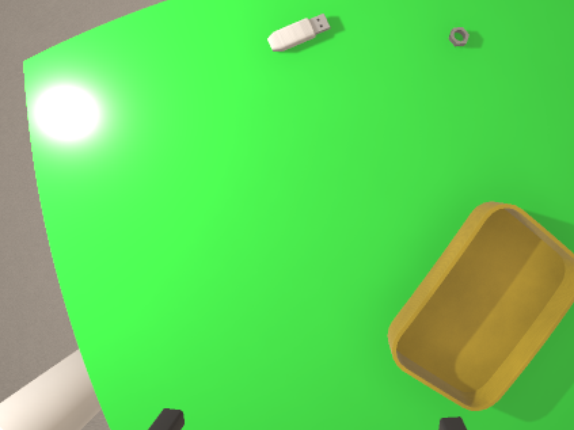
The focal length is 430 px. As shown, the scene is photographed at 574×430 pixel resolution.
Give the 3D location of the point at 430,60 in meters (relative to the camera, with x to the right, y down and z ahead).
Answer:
(0.102, -0.113, 0.283)

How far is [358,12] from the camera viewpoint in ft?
0.941

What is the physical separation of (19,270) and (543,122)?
1576mm

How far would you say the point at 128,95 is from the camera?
1.027ft

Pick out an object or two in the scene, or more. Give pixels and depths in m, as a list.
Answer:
- nut [460, 31]: 0.275 m
- USB stick [297, 33]: 0.285 m
- tray [486, 307]: 0.290 m

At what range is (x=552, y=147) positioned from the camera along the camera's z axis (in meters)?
0.276

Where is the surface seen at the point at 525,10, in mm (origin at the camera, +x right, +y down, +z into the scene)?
(181, -162, 270)

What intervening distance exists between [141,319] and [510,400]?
31.0 cm

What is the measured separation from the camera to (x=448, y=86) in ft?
0.930

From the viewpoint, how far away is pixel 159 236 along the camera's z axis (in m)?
0.319

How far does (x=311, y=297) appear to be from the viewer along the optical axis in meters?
0.308

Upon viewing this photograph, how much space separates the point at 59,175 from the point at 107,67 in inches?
3.85

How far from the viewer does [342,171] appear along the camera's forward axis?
29.8 cm

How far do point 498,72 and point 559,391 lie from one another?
0.268m

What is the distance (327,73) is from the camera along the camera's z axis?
294mm
